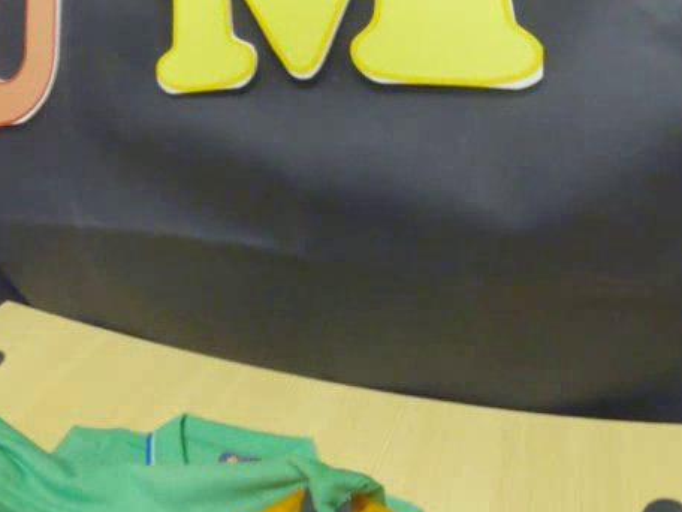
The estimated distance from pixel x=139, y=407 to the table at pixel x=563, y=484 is 18.0in.
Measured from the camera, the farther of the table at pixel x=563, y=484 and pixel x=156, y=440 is pixel x=156, y=440.
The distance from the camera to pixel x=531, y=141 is 13.4in.
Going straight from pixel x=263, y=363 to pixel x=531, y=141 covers 15.9in.
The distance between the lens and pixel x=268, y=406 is 19.4in.
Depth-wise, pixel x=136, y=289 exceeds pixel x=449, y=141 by 7.7in.
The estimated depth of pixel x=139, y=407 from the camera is 19.0in.
